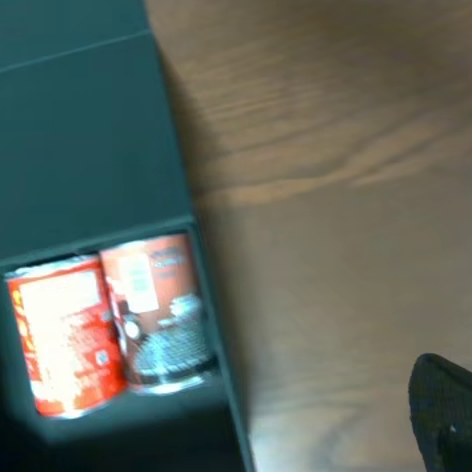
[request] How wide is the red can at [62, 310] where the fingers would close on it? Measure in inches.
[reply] 2.5 in
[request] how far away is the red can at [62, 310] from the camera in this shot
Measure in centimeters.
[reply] 28.9 cm
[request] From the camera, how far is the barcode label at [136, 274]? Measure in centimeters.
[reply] 28.6 cm
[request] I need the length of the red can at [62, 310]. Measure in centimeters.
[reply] 10.1 cm
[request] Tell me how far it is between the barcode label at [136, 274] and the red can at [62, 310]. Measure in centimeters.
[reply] 5.6 cm
